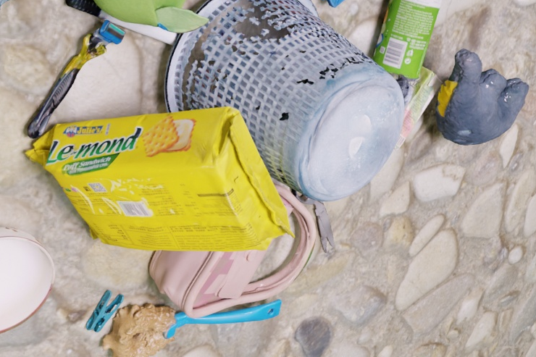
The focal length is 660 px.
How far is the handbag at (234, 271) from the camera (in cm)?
87.9
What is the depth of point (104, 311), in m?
0.803
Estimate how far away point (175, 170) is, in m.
0.637
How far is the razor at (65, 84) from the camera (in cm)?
67.1
